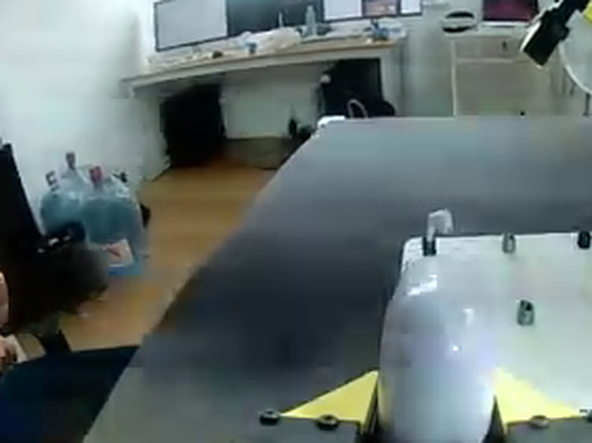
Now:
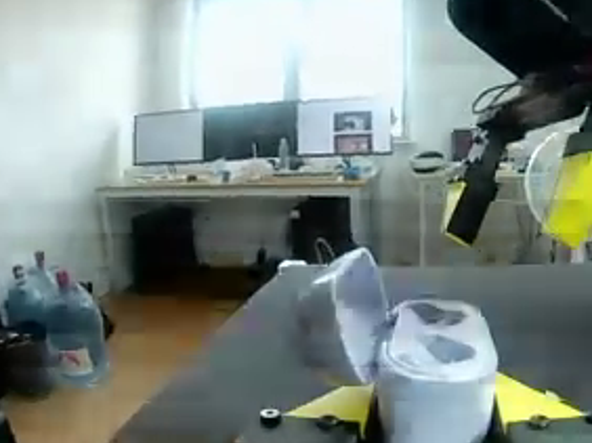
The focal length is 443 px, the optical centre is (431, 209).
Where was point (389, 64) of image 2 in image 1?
out of view
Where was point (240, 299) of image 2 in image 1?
[274, 167]
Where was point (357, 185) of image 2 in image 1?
[387, 46]
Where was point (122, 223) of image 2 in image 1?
[150, 108]
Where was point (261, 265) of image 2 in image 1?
[292, 135]
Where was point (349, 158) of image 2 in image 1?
[377, 20]
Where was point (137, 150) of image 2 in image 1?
[159, 36]
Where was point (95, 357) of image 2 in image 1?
[135, 246]
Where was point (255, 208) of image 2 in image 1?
[284, 75]
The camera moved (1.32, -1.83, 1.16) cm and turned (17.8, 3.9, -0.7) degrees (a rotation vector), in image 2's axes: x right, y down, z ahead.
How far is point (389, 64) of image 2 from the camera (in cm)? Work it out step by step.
Same point in image 1: out of view, so can't triangulate
Depth ≈ 278.8 cm
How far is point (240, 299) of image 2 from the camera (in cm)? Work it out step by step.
Same point in image 1: (274, 167)
Lens distortion: too large to triangulate
Depth ≈ 239.8 cm
